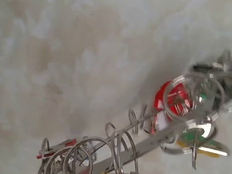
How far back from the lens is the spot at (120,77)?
about 26.4 cm
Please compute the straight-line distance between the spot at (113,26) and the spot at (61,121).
about 11.4 cm
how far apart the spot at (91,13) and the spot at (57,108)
about 10.5 cm
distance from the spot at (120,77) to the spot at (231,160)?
about 12.2 cm
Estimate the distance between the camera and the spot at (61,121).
about 29.4 cm
